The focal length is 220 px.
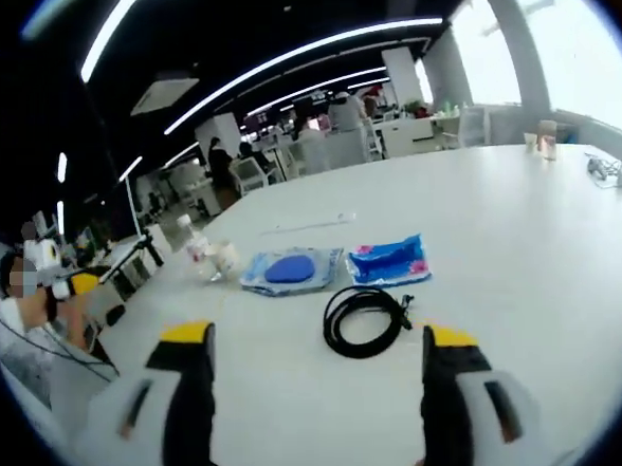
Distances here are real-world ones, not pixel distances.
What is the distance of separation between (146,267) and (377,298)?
7.449 feet

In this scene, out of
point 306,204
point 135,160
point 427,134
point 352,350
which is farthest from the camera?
point 135,160

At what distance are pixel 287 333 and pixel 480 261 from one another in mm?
332

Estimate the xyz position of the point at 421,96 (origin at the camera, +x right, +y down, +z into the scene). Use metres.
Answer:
(2.598, -3.226, 4.045)

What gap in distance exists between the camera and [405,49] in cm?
352.6

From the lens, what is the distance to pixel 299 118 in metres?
2.928

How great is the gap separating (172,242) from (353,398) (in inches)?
172.25

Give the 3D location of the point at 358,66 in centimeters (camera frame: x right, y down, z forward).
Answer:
(115.6, -418.7, 431.5)

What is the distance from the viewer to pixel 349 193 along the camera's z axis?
740 mm

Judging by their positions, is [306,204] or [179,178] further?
[179,178]

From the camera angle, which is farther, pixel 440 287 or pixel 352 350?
pixel 440 287

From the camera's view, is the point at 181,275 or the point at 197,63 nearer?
the point at 181,275

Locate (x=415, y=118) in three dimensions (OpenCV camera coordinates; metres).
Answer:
(1.576, -1.736, 2.785)

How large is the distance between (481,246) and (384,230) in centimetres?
21.8

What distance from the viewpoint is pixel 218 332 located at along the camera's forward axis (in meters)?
0.352

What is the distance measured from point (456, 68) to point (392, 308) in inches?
186.87

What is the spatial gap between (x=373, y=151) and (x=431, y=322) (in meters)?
2.994

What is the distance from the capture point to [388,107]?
4.431m

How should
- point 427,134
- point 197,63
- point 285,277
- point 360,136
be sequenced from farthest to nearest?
1. point 427,134
2. point 197,63
3. point 360,136
4. point 285,277

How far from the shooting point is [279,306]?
1.217 feet

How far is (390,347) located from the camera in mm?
235

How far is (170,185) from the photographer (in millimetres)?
4930

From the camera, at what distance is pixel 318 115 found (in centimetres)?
306.6
